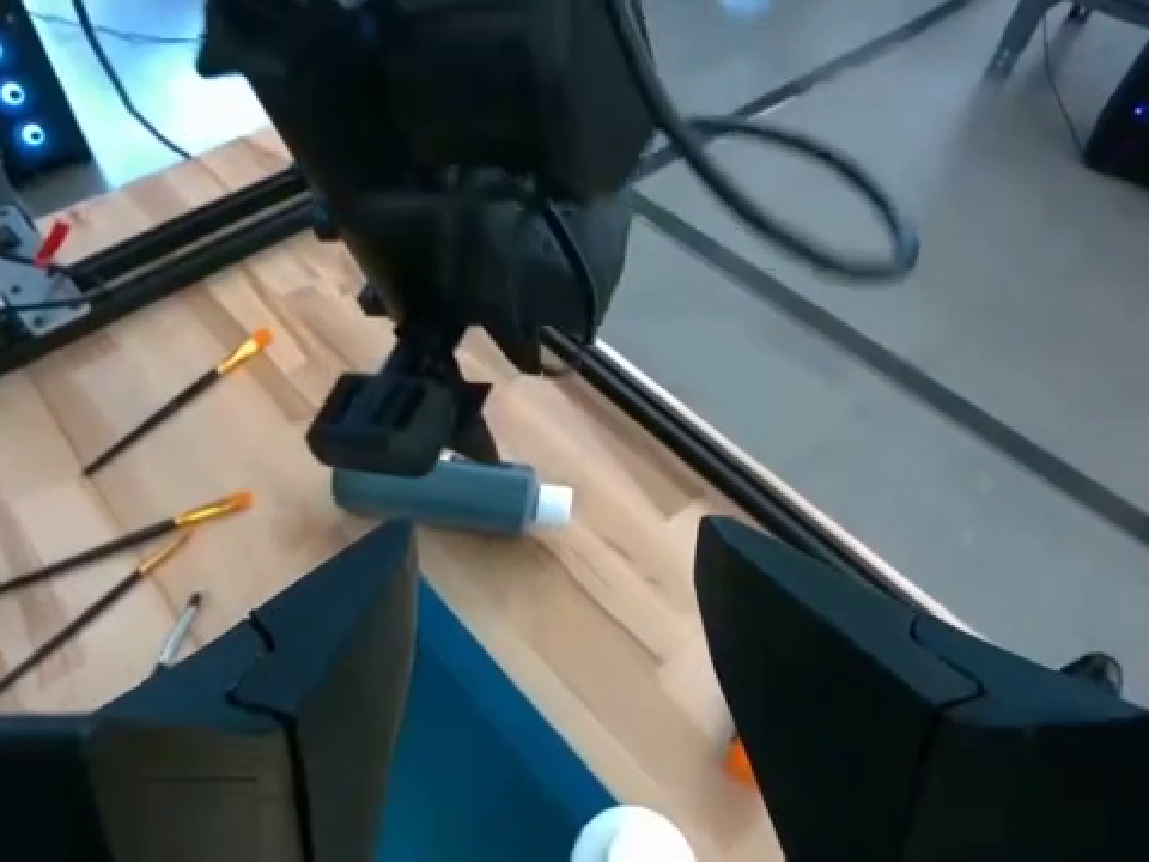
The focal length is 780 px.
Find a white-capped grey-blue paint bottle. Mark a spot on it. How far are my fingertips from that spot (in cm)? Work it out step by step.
Where the fingertips would meet: pixel (577, 556), depth ~ 10.9 cm
White-capped grey-blue paint bottle: pixel (482, 499), depth ~ 52.3 cm
Ahead = object depth - fingertip depth = 52.3 - 10.9 = 41.4 cm
Right of the fingertips ~ -2.3 cm
Down from the fingertips ~ 3.2 cm
Straight-line distance = sqrt(ahead**2 + right**2 + down**2) = sqrt(41.4**2 + (-2.3)**2 + 3.2**2) = 41.6 cm
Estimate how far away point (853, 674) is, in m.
0.071
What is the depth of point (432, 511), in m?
0.531
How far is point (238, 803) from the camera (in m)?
0.048
